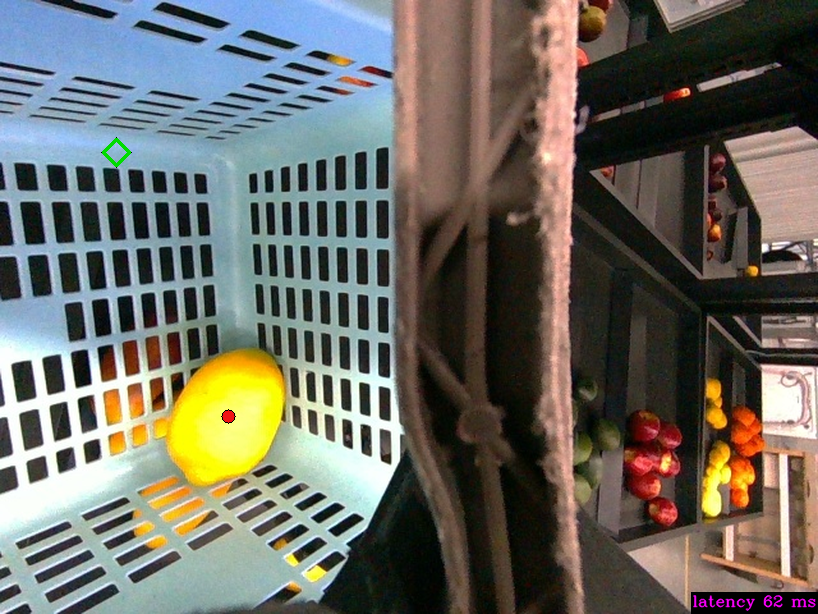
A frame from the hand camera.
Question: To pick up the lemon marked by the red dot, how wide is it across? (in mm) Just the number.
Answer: 62

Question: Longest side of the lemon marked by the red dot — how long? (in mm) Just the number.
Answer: 88

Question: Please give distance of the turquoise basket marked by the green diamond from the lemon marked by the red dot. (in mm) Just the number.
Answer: 159

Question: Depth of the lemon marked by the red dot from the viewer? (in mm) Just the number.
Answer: 294

